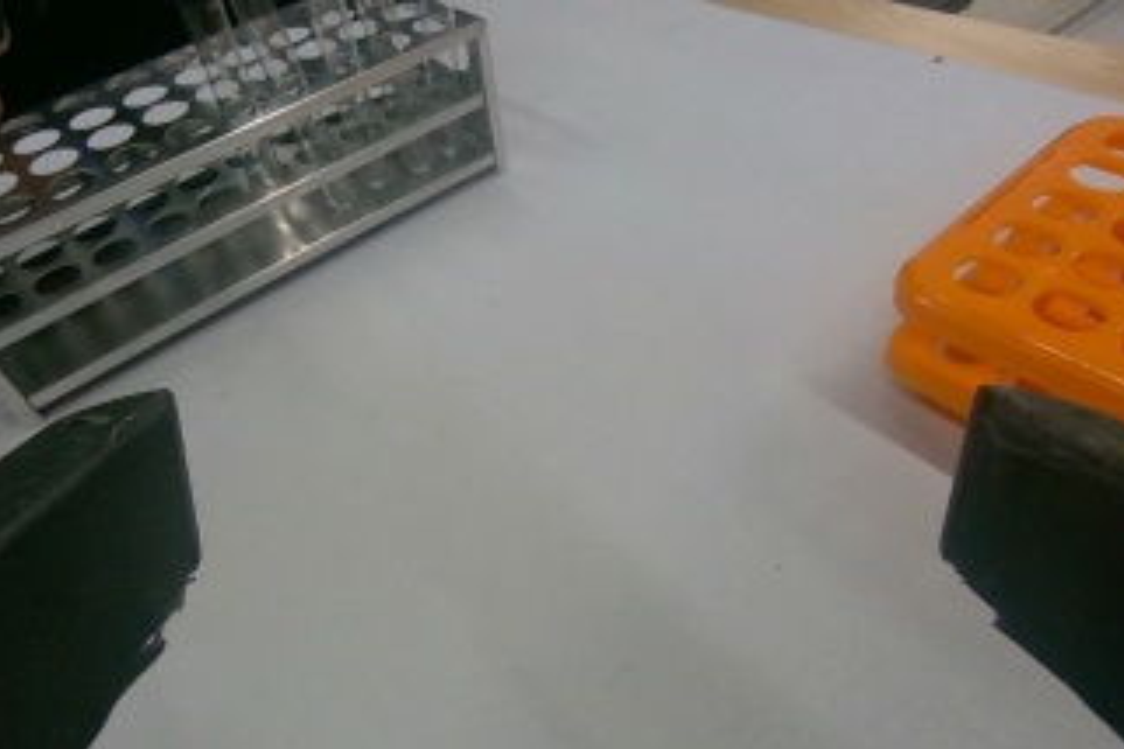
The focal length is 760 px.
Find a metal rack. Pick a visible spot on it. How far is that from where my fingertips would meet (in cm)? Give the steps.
Where the fingertips would meet: pixel (573, 464), depth ≈ 11.2 cm
Metal rack: pixel (155, 148), depth ≈ 28.7 cm
Ahead = object depth − fingertip depth = 28.7 − 11.2 = 17.5 cm
Right of the fingertips ≈ -14.4 cm
Down from the fingertips ≈ -10.9 cm
Straight-line distance = √(ahead² + right² + down²) = √(17.5² + (-14.4)² + (-10.9)²) = 25.1 cm
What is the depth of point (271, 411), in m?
0.289
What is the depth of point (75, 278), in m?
0.299
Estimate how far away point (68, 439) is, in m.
0.074
